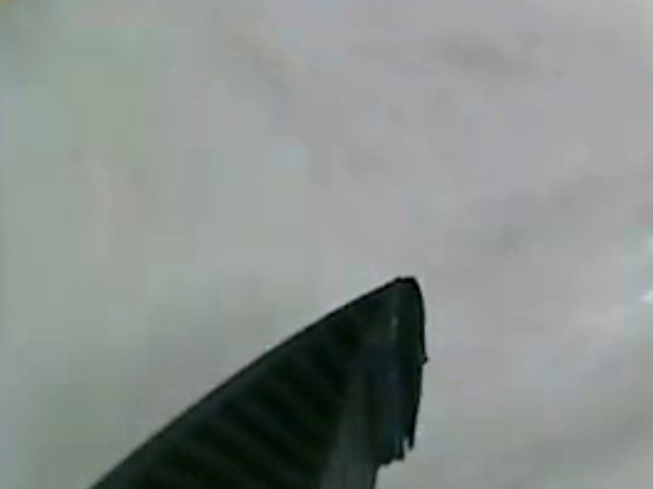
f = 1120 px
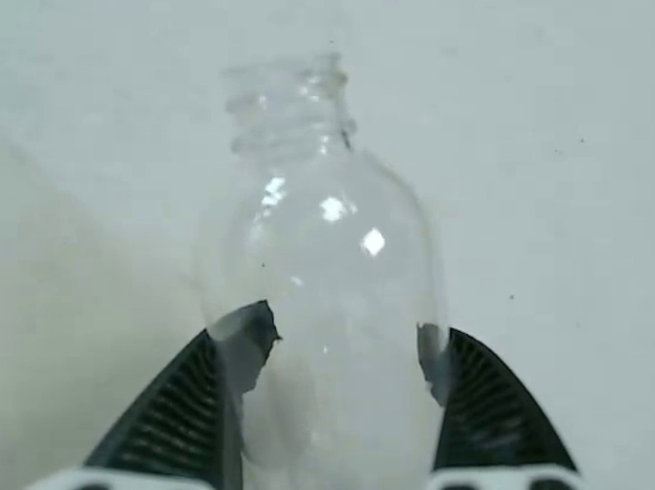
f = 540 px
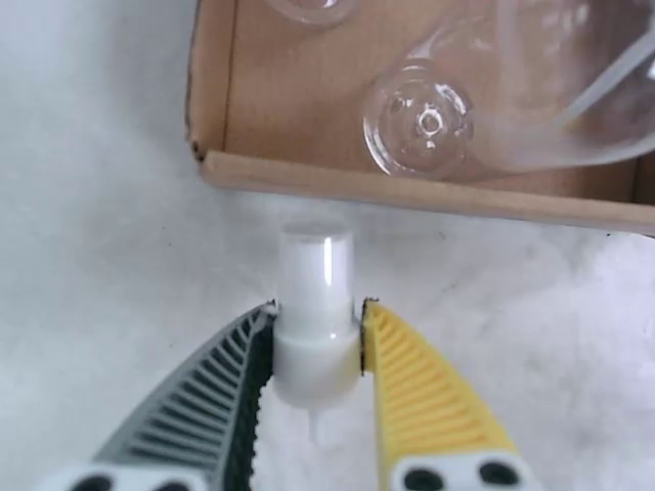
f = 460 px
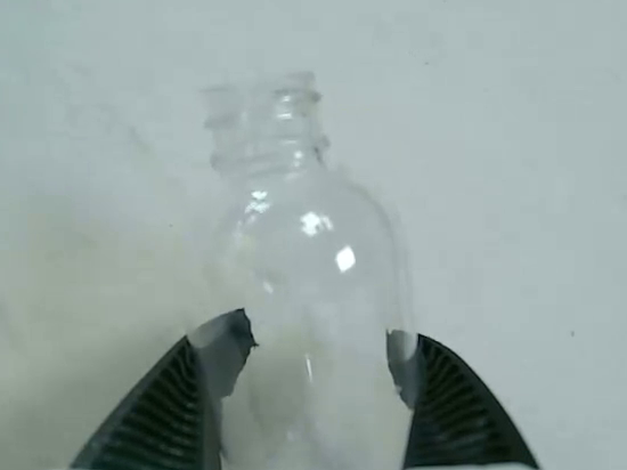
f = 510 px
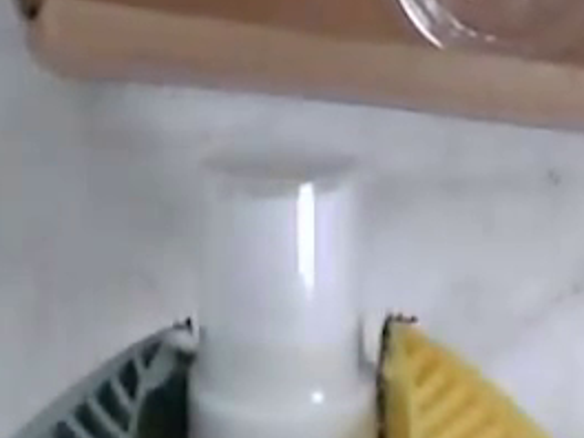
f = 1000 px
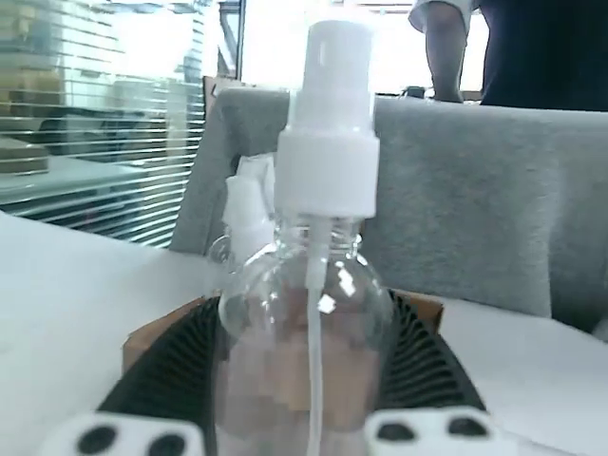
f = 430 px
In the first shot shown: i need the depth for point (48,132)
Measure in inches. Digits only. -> 6.7
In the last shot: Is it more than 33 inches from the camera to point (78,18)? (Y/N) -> Y.
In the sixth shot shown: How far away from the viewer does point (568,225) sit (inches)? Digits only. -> 15.2
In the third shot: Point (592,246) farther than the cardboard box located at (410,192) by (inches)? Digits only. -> 2.4
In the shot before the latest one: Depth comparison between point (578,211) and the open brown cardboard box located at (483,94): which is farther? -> point (578,211)
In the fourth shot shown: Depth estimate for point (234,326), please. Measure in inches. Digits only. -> 5.0
